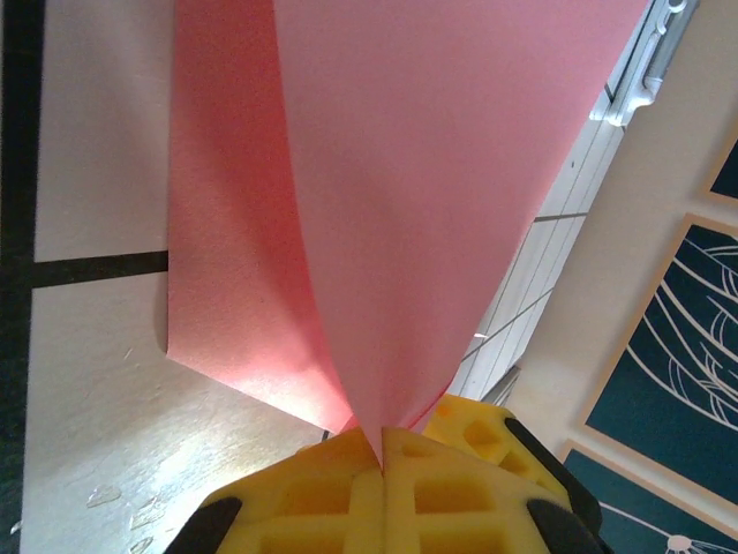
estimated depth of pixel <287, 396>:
13.1 centimetres
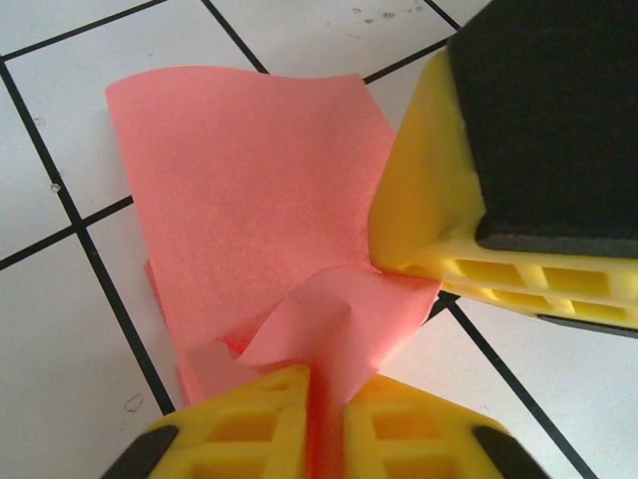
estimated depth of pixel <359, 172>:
16.4 centimetres
